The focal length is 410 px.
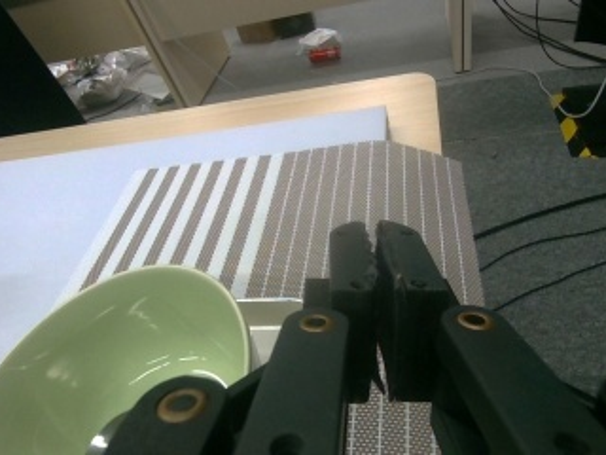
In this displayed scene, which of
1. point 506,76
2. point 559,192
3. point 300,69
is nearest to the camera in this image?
point 559,192

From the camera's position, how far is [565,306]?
2.805 ft

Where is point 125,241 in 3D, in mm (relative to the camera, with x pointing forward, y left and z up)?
(334, 138, -11)

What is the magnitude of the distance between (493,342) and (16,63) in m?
1.76

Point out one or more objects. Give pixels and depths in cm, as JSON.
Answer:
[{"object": "floor", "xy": [595, 218], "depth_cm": 97.5}, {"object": "bowl", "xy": [103, 361], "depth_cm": 21.6}]

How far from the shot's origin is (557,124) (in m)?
1.24

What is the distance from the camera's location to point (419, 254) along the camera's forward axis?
88 millimetres

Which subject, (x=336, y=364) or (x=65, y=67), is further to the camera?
(x=65, y=67)

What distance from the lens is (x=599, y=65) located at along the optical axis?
137.7cm

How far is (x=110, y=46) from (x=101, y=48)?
0.05m

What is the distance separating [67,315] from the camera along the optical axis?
0.20 m

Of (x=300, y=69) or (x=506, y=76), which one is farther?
(x=300, y=69)

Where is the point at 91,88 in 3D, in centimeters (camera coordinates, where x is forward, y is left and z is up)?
(223.4, 110.0, 73.0)

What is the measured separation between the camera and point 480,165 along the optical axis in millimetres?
1213

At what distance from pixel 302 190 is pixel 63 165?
0.28 m

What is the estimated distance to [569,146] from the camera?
3.796 ft

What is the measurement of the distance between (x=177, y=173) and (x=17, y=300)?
6.10 inches

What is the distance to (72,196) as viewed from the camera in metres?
0.40
